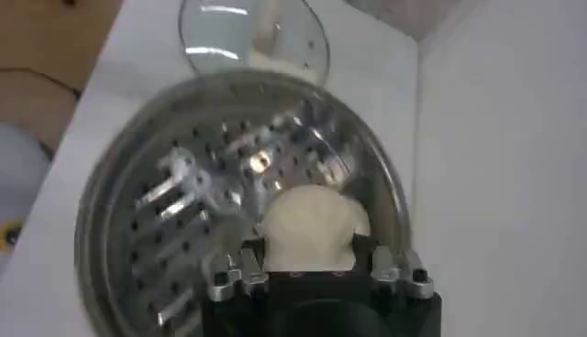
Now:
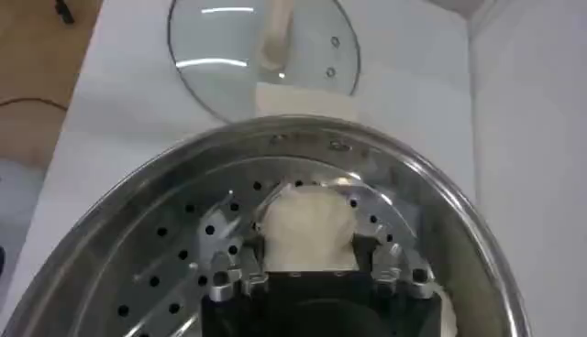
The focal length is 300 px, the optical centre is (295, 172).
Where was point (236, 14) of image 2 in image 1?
[234, 14]
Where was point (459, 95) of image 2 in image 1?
[406, 100]
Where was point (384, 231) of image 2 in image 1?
[328, 170]
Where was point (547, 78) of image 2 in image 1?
[465, 90]
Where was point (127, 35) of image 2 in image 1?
[146, 19]
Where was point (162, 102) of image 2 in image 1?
[170, 73]
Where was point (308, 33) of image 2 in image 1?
[290, 36]
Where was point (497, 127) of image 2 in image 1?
[431, 126]
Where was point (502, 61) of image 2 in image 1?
[439, 76]
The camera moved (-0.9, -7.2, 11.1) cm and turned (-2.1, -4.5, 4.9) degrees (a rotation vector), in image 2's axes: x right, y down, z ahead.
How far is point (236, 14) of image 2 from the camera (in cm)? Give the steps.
Same point in image 1: (234, 14)
Lens distortion: small
Corrected for the turn = (234, 14) rotated by (2.1, 4.5, -4.9) degrees = (243, 7)
Shift in x = 243 − 236 = 7 px, too small to triangulate
Depth by eye ≈ 44.7 cm
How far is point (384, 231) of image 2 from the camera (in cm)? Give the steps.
Same point in image 1: (328, 170)
Lens distortion: small
Corrected for the turn = (328, 170) rotated by (2.1, 4.5, -4.9) degrees = (351, 155)
Shift in y = 155 − 231 = -76 px
Pixels from centre = 155 − 172 = -17 px
Depth = (focal length × move down − pixels from centre × move ahead) ÷ shift = (300 × (-7.2) − (-17) × 11.1) ÷ (-76) = (-2160 − (-188.7)) ÷ (-76) = -1971.3 ÷ (-76) = 25.9 cm
